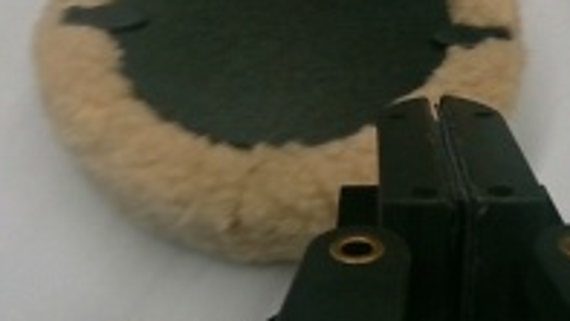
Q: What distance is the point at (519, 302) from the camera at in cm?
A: 7.9 cm
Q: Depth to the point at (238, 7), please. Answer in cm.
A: 17.1 cm
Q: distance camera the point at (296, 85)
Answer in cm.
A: 15.3 cm
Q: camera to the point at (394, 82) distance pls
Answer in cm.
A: 15.2 cm
